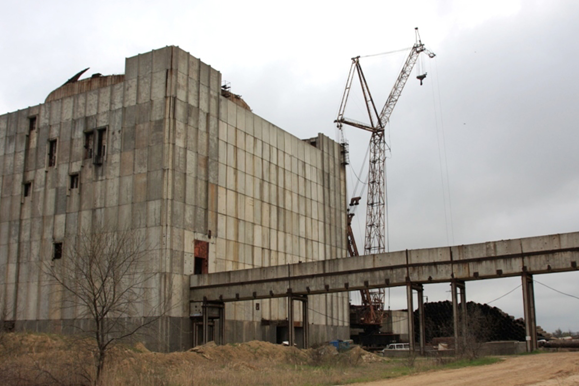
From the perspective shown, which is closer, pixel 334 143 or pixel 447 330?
pixel 447 330

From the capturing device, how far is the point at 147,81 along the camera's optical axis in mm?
48826

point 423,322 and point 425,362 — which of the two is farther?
point 423,322

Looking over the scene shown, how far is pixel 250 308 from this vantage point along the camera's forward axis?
52328mm

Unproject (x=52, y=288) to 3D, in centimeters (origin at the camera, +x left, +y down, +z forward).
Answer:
(1892, 762, 4911)

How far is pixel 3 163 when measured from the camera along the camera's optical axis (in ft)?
183

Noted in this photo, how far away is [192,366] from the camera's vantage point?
2886 centimetres

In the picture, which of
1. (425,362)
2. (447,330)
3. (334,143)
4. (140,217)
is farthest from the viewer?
(334,143)

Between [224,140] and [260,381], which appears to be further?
[224,140]

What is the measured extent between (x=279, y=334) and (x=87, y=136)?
2451 cm

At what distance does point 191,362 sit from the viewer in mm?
32673

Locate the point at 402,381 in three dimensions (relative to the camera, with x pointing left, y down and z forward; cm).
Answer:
(-415, 693, 2255)

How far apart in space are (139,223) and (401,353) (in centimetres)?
2171

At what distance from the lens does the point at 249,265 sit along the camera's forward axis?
2105 inches

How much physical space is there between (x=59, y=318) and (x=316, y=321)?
956 inches

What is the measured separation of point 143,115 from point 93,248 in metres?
28.2

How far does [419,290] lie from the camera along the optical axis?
1565 inches

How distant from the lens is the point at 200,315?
46.0 m

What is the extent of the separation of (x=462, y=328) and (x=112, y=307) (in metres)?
23.1

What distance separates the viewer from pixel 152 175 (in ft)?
153

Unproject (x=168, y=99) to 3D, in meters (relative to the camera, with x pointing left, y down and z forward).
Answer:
(9.33, -7.26, 47.51)

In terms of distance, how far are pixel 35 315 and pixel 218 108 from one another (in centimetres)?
2251

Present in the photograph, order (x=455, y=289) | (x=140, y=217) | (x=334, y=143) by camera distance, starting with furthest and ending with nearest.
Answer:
(x=334, y=143) → (x=140, y=217) → (x=455, y=289)
